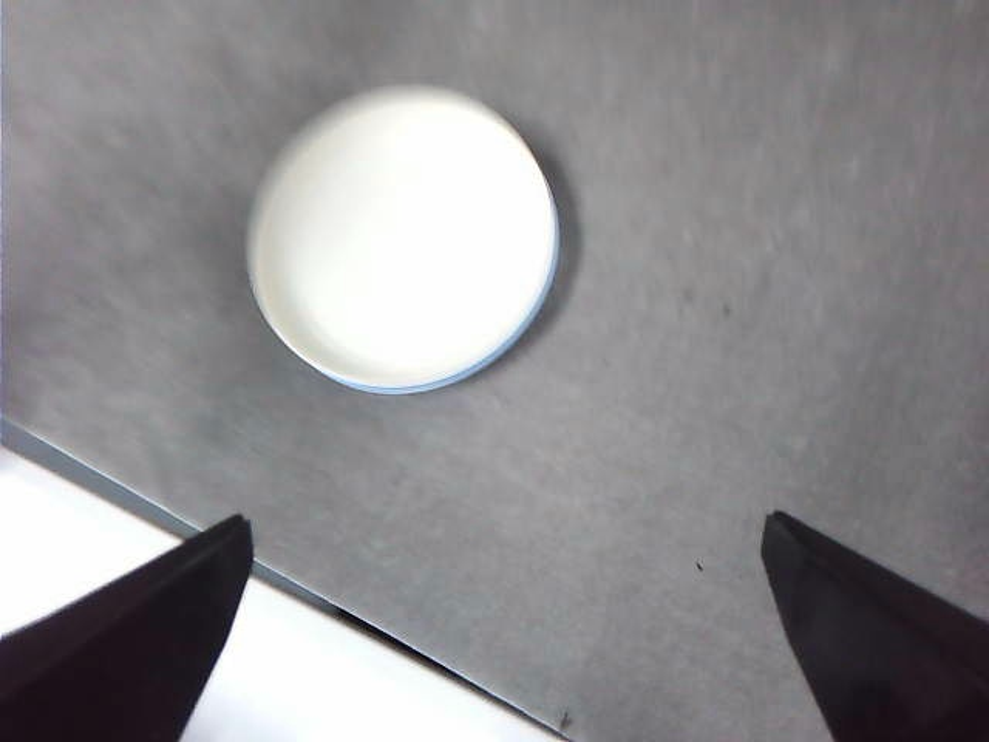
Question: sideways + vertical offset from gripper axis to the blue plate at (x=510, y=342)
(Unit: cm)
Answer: Right: 0.2 cm and down: 6.8 cm

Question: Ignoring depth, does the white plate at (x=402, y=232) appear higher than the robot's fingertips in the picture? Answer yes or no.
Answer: Yes

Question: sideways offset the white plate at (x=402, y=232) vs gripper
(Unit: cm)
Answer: Left: 7.3 cm

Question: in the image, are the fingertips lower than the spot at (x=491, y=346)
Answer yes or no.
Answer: Yes

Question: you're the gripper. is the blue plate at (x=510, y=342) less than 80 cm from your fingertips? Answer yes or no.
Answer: Yes

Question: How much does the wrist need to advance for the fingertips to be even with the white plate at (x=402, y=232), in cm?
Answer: 38.1 cm

